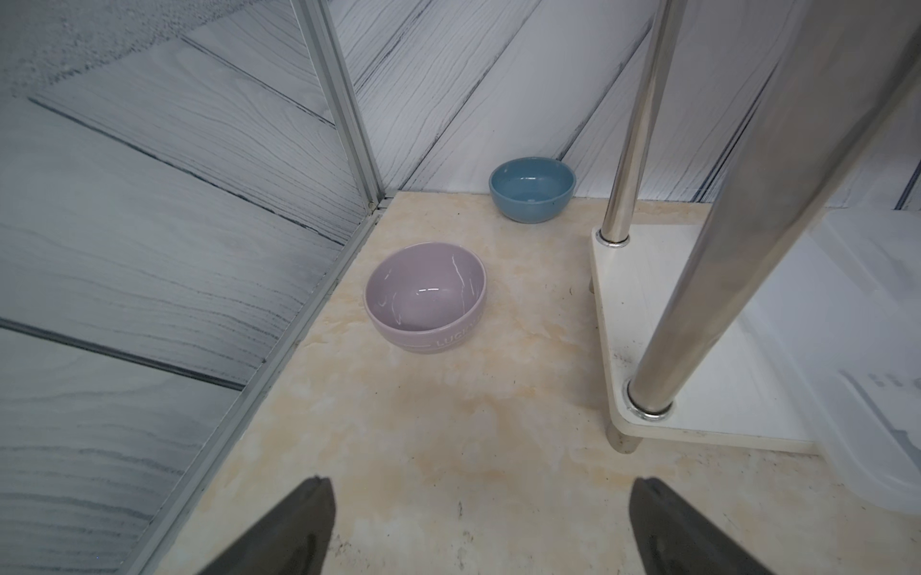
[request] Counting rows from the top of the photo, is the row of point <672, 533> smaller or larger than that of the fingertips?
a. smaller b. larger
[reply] b.
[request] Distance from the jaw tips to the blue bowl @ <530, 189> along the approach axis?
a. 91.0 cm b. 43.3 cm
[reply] b.
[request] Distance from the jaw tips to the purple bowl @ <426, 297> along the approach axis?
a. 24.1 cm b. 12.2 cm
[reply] a.
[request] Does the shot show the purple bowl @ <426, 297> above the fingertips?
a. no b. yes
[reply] b.
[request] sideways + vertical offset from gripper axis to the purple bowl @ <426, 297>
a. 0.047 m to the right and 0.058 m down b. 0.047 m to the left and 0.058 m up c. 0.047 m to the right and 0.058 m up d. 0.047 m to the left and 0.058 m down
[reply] d.
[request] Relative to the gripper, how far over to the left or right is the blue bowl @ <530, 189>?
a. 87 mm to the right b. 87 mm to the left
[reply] a.
